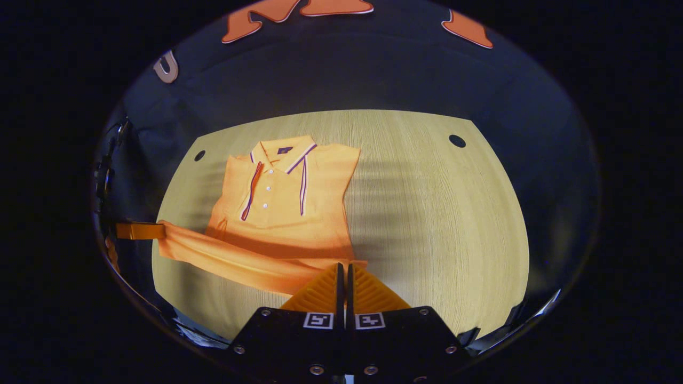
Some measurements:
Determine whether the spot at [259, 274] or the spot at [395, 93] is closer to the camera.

That would be the spot at [259, 274].

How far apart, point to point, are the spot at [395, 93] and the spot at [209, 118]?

Estimated: 64.8 cm.

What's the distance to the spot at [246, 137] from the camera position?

Its depth is about 44.5 cm.

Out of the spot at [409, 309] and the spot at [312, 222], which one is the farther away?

The spot at [312, 222] sits farther back.

